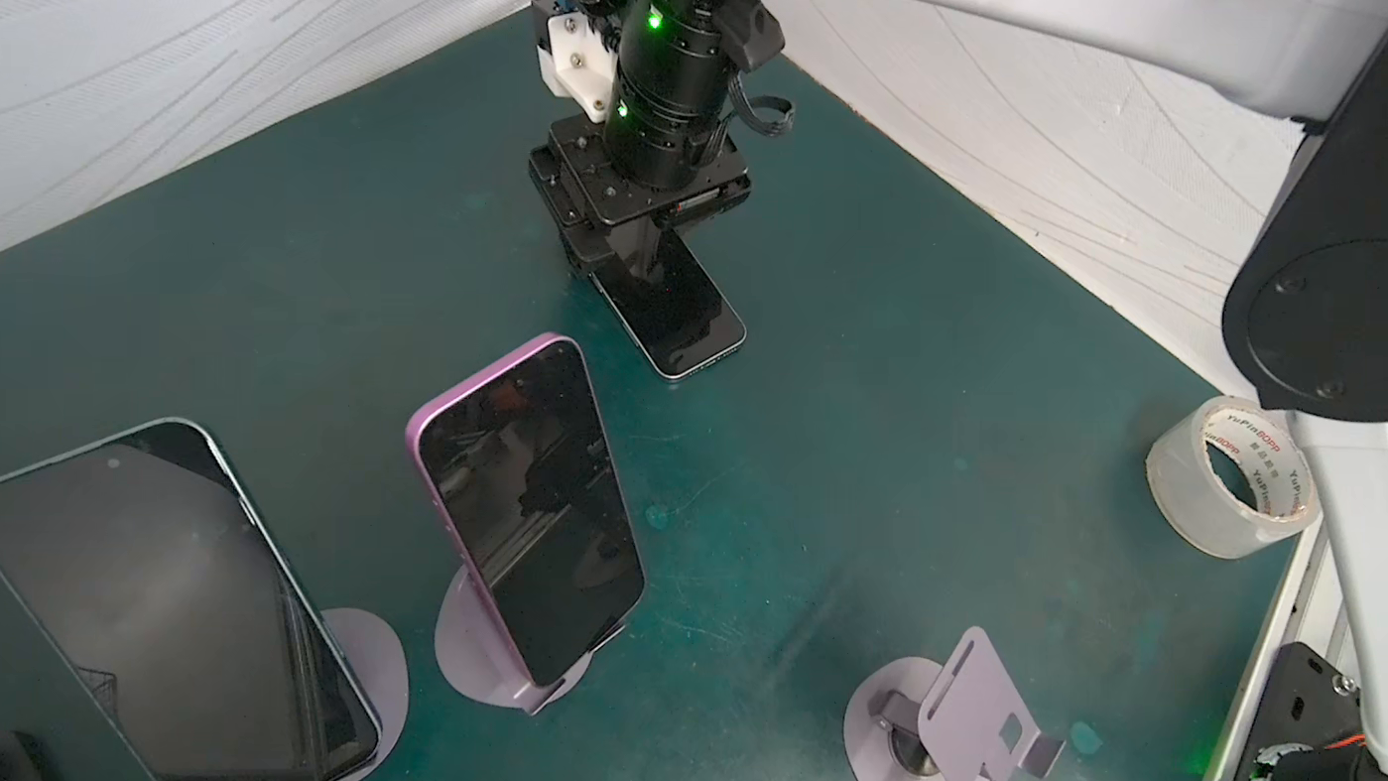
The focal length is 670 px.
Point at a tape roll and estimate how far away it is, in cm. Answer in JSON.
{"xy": [1228, 424], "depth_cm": 47.5}
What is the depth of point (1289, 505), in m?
0.450
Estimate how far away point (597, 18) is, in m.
0.342
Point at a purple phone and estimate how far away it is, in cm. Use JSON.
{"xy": [507, 441], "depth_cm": 24.4}
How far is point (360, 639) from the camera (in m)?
0.342
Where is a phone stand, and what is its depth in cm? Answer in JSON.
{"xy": [937, 726], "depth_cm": 29.1}
